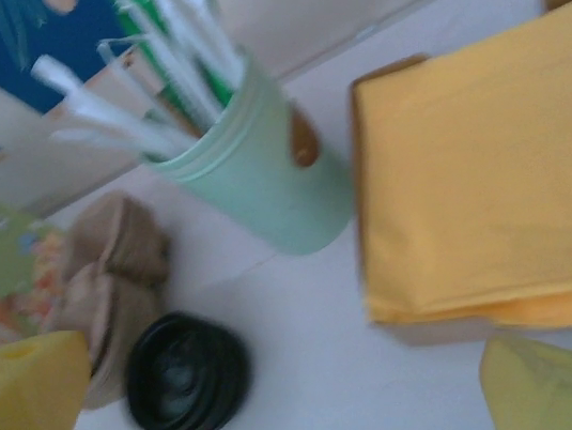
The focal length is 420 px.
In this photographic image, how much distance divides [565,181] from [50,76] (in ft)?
1.020

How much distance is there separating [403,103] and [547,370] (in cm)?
26.8

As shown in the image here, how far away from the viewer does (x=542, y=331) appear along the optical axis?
0.794ft

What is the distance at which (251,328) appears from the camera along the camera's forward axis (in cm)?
36.9

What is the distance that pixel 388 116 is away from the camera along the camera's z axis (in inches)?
12.44

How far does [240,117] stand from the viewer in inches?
10.23

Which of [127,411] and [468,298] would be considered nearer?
[468,298]

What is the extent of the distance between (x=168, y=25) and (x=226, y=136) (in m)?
0.080

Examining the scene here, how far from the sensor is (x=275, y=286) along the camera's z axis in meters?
0.375

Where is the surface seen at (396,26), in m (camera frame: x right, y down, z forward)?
(0.116, -0.199, 0.436)

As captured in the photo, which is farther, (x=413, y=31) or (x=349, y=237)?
(x=413, y=31)

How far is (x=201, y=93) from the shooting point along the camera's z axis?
301 mm

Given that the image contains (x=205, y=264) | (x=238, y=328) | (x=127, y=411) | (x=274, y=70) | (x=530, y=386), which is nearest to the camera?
(x=530, y=386)

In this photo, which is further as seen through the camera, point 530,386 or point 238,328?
point 238,328

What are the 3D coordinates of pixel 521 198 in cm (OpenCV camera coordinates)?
(13.6, -1.0, 24.4)

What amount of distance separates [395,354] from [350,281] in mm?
66

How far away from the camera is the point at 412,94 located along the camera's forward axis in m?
0.314

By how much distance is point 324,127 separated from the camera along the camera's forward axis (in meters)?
0.429

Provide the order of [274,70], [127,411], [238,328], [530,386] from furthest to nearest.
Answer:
[274,70], [238,328], [127,411], [530,386]

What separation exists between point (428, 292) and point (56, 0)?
491mm

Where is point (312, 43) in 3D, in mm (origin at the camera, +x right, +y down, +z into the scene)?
(33, -209, 506)

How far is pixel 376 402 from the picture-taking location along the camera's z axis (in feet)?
0.919

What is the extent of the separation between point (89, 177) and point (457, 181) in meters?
0.642
